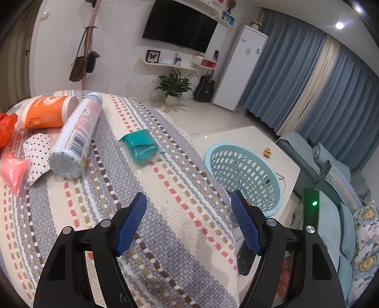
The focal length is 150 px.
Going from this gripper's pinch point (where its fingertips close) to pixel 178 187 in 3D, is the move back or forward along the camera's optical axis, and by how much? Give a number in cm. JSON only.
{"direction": "forward", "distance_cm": 5.5}

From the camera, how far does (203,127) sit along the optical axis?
6.122 feet

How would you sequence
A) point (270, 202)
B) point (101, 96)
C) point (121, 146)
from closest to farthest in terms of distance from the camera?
point (121, 146) < point (101, 96) < point (270, 202)

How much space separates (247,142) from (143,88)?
60.05 inches

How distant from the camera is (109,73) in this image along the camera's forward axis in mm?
1315

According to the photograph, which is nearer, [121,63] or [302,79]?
[121,63]

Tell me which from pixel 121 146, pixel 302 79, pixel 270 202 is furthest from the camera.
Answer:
pixel 302 79

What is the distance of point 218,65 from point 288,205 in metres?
2.493

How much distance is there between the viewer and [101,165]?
0.167 m

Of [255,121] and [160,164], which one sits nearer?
[160,164]

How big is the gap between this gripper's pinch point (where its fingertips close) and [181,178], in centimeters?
6.7

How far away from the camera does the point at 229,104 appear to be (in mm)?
2523

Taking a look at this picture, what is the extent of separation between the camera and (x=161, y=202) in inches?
6.52

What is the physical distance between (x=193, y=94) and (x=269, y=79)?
4.810 feet

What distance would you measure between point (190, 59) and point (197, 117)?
37.99 inches

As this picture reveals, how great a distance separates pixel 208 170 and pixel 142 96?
196.3 centimetres

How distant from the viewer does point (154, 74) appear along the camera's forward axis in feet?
5.633

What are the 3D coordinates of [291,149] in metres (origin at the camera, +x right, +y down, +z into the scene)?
(1.113, -0.087, 1.319)

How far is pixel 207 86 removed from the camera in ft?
7.763

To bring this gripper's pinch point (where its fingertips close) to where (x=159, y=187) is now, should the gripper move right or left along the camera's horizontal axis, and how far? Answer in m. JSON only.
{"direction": "left", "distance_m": 0.037}

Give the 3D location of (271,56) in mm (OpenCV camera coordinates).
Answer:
(1509, -1843, 1889)

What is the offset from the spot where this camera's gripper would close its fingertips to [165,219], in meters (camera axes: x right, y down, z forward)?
(-0.026, 0.035, 0.022)

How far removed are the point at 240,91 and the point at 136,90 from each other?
1750 mm

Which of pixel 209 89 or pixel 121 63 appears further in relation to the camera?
pixel 209 89

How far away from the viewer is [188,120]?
6.193 feet

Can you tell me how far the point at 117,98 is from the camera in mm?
282

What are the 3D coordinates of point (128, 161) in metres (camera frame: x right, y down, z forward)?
(-0.083, 0.007, 0.188)
